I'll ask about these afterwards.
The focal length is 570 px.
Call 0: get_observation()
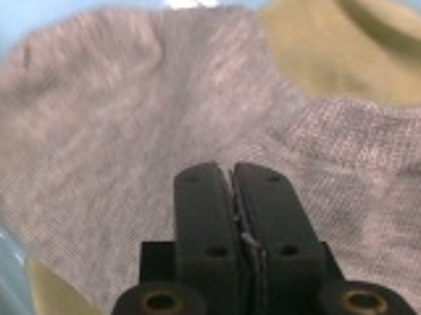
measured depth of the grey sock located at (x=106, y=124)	16.6 cm
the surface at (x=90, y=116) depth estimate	16.7 cm
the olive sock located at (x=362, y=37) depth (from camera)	17.4 cm
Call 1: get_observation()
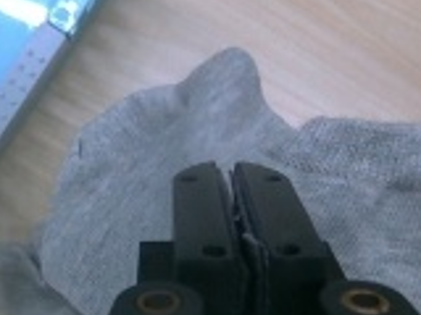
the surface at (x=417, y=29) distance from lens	30.1 cm
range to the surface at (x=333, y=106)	29.4 cm
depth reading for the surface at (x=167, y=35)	28.9 cm
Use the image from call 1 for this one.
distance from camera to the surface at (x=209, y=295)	7.8 cm
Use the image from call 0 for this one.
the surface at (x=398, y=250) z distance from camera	14.2 cm
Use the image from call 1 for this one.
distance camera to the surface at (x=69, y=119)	28.1 cm
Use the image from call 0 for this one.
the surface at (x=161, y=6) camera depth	18.2 cm
